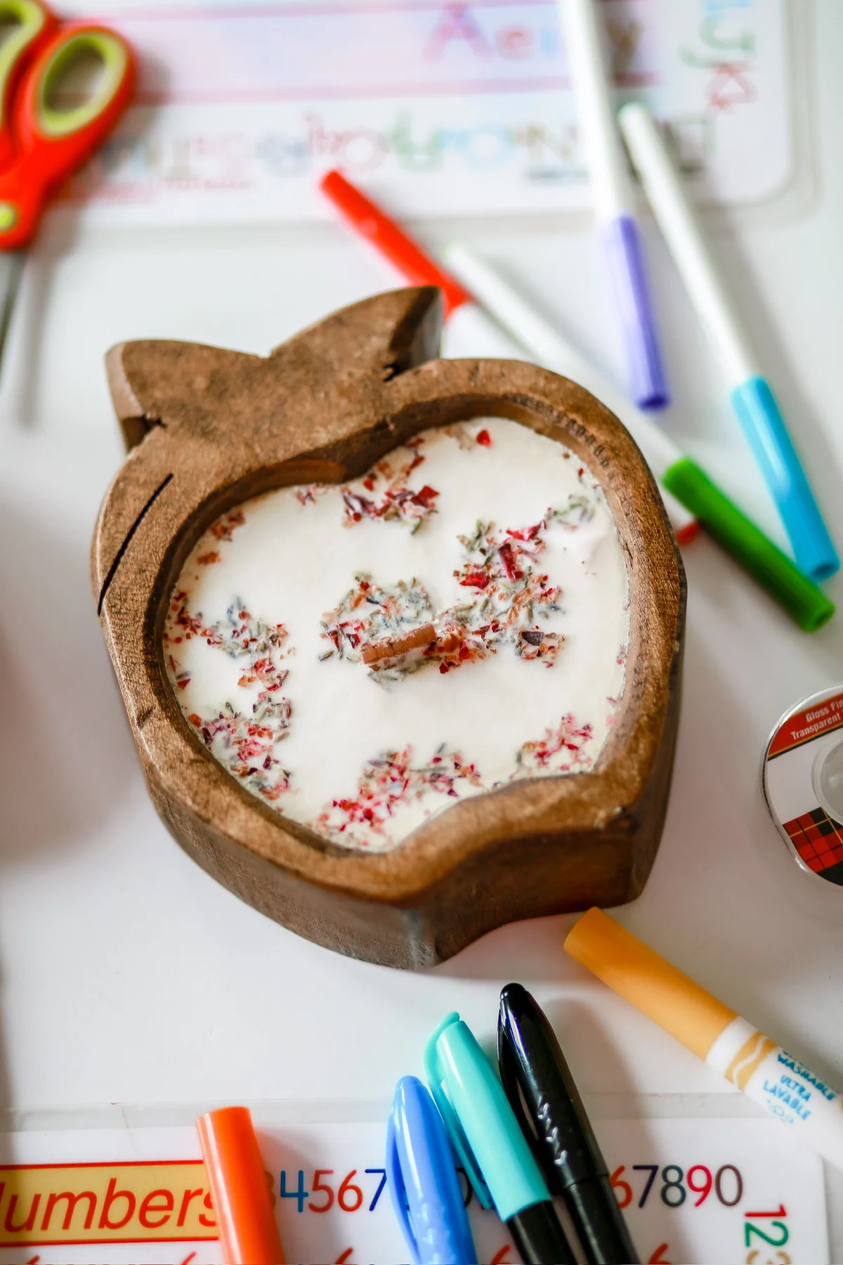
(1) What's the camera depth reading for the surface at [640, 133] in inches?
Solution: The surface at [640, 133] sits about 18.6 in away.
(2) Quick one: depth of the green marker at [650, 445] in inches?
Solution: I'd estimate 17.3 in.
(3) Find the distance between the teal marker cap at [480, 1119] and the camera. [inches]
Solution: It's roughly 14.0 in from the lens.
(4) distance from the orange marker cap at [648, 980] to the carved wooden bowl at [335, 440] in inches?
Solution: Somewhere around 5.8 in.
(5) Depth estimate for the orange marker cap at [648, 980], please. [inches]
Solution: It's 14.8 in away.
(6) From the camera, how far is the surface at [599, 653] in inches?
Solution: Around 14.8 in.
(7) Please compute the straight-line distance between the green marker at [650, 445] and the red marker at [455, 297]. [inches]
Solution: Roughly 2.8 in in a straight line.
(8) How far is the surface at [499, 547] from where the picture was taken in inches?
Solution: It's roughly 15.4 in from the lens.
